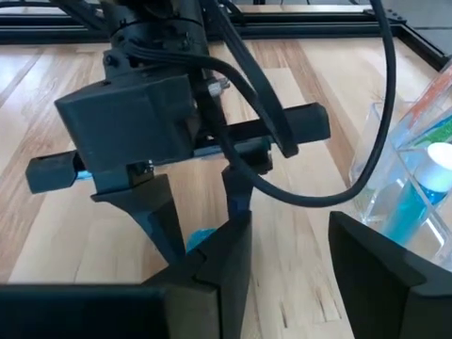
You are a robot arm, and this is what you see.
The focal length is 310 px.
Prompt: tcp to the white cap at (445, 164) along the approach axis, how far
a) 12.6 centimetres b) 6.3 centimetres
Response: b

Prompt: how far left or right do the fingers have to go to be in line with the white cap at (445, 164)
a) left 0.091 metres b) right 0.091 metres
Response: b

